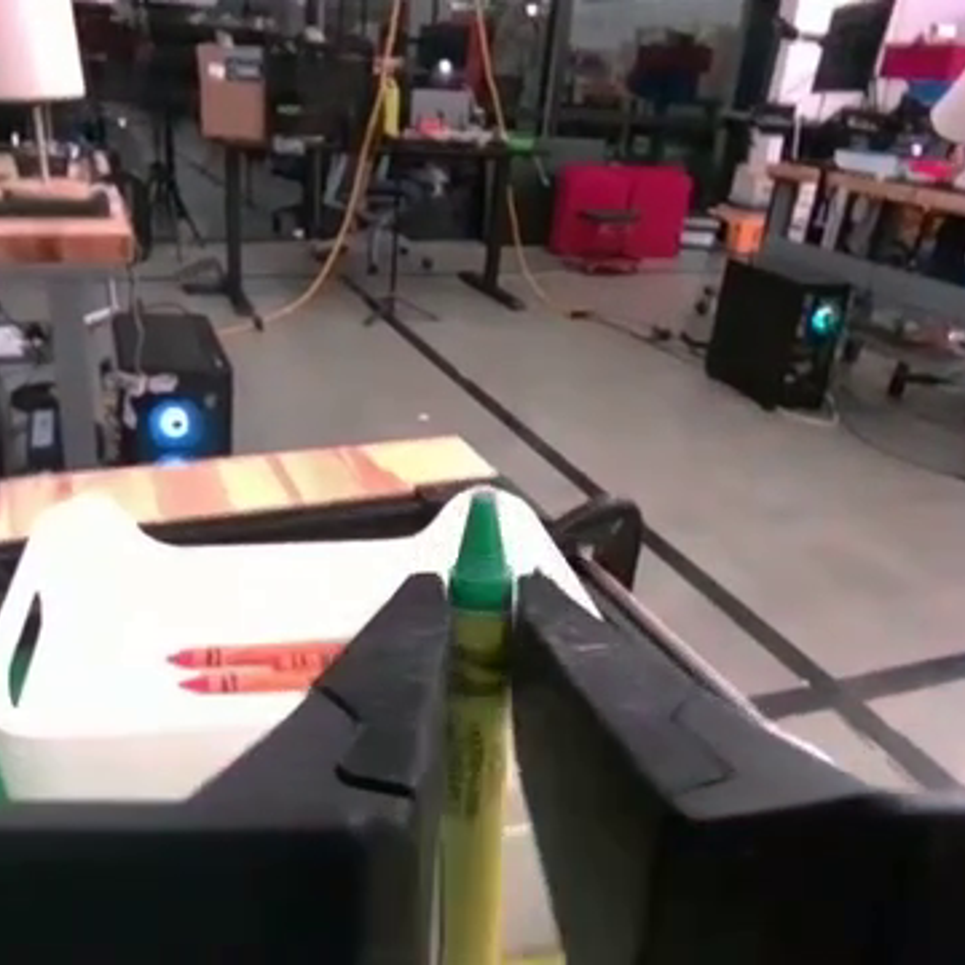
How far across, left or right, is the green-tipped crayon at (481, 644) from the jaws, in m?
Just about 0.002 m to the left.
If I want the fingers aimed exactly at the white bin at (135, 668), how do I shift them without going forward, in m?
Shift it 0.113 m to the left and 0.125 m down.
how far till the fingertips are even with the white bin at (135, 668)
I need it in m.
That'd be 0.181 m.
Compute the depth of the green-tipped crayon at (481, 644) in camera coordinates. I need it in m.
The green-tipped crayon at (481, 644) sits about 0.101 m away.
